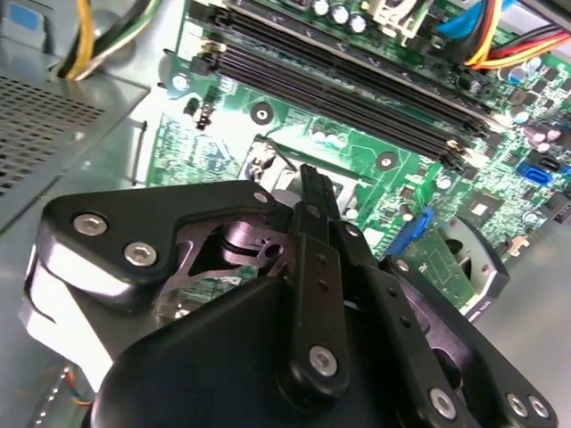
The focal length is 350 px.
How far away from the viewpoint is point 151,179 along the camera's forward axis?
20.6 cm

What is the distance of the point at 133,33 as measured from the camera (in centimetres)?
15.5

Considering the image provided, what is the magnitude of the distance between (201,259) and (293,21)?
0.11 meters

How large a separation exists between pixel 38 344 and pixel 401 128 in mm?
192

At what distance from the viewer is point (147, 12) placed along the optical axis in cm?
15.2

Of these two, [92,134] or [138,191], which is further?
[92,134]

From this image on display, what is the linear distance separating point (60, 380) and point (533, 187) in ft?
0.95

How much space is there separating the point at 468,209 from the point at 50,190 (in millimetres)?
218

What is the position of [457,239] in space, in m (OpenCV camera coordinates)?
(0.093, 0.015, 0.189)

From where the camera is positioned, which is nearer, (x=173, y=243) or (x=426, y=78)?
(x=173, y=243)

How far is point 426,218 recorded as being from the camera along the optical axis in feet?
0.68

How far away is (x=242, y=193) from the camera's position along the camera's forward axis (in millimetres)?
112

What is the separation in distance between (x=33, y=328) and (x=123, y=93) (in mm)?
128

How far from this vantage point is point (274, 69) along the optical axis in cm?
16.9

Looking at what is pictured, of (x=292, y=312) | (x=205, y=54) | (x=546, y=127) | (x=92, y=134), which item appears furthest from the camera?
(x=546, y=127)

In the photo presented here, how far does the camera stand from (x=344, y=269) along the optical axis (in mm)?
110

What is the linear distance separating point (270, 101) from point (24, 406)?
6.82 inches

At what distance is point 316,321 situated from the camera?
2.84 inches

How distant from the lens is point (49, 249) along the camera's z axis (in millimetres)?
67

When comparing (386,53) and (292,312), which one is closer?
(292,312)

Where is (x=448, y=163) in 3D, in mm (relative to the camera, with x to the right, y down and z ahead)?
(87, -26, 187)

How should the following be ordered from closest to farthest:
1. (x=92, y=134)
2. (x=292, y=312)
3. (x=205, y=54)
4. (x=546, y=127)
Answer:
(x=292, y=312)
(x=92, y=134)
(x=205, y=54)
(x=546, y=127)

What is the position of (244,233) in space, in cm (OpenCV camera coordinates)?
(-1.3, 0.7, 11.4)
